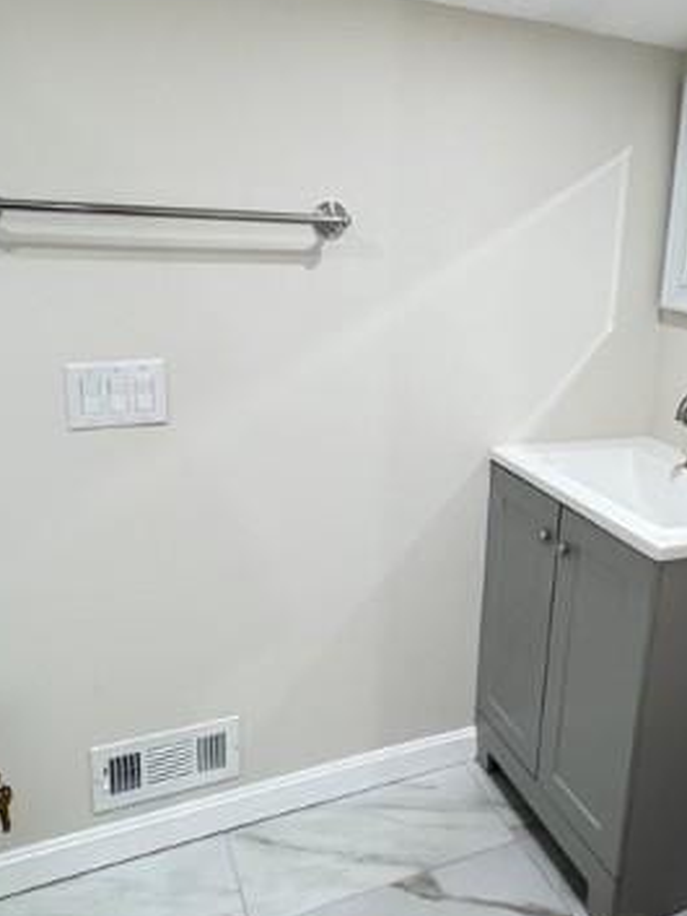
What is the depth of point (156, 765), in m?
1.85
